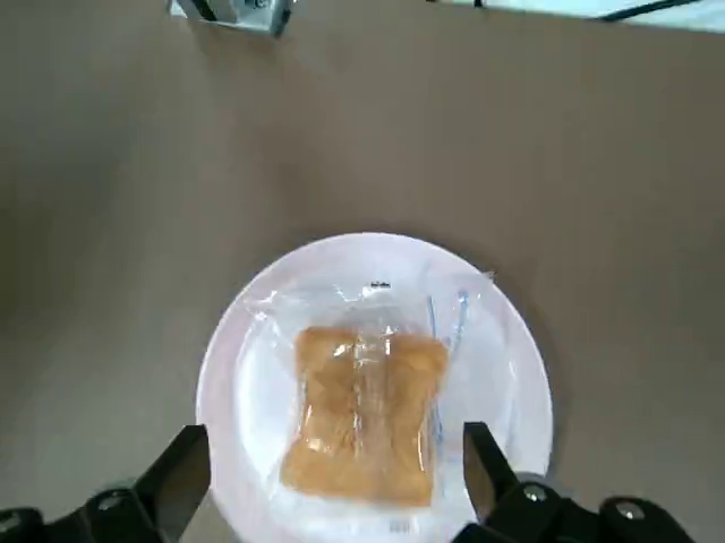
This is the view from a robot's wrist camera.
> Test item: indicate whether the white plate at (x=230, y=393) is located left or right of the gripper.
The answer is left.
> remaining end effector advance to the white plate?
About 9.3 centimetres.
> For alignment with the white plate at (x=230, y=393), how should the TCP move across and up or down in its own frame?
The gripper should go 6.8 centimetres to the left and 2.5 centimetres down.
